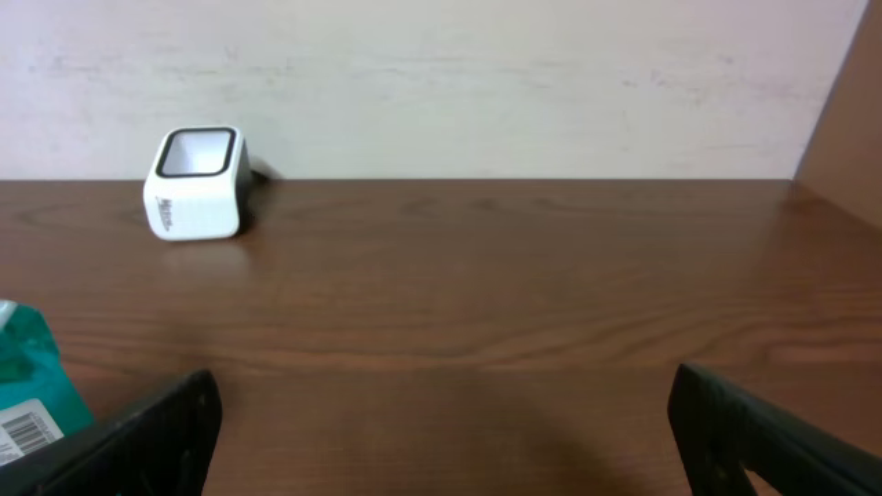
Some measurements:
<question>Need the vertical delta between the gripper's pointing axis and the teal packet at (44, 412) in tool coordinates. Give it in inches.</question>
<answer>2.7 in down</answer>
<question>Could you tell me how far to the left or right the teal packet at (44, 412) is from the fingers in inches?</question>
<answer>6.5 in left</answer>
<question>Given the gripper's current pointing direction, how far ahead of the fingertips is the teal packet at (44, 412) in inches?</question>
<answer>2.6 in</answer>
